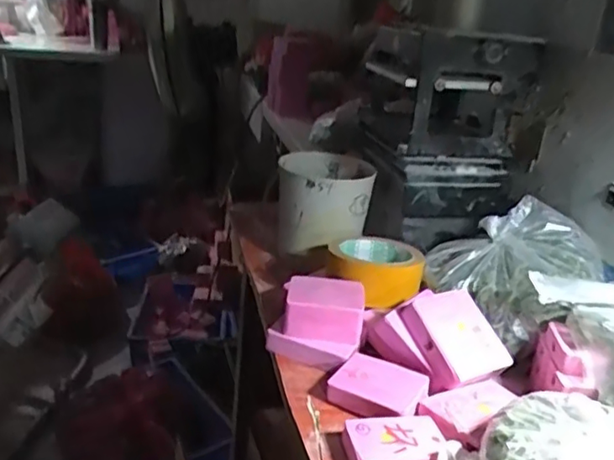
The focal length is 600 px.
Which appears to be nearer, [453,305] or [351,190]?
[453,305]

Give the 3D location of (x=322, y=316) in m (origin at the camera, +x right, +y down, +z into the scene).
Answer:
(0.013, 0.076, 0.529)

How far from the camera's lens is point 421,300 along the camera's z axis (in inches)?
20.50

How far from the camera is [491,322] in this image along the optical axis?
0.530m

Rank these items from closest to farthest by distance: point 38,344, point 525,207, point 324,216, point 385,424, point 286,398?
point 385,424
point 286,398
point 525,207
point 324,216
point 38,344

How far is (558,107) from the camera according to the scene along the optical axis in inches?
26.11

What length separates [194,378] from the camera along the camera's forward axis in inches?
58.31

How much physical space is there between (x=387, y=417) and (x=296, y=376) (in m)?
0.099

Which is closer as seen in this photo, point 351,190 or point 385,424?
point 385,424

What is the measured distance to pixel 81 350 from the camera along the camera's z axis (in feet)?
5.274

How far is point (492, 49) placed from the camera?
60.6cm

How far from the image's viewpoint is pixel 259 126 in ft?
5.434

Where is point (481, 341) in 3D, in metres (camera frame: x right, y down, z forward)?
(0.148, 0.094, 0.509)

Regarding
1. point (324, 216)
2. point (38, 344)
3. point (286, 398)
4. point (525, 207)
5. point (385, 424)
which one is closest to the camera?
point (385, 424)

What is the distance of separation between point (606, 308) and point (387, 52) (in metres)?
0.381

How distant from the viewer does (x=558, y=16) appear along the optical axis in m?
0.643

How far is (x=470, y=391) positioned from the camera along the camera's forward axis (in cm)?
47.8

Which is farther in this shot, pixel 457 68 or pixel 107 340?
pixel 107 340

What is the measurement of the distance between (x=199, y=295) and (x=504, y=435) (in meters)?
1.497

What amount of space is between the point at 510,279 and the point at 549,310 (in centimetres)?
4.7

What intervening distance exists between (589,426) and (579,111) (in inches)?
14.69

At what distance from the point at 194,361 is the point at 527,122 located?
1048 millimetres

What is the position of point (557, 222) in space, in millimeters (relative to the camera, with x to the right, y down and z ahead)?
(249, -7, 597)
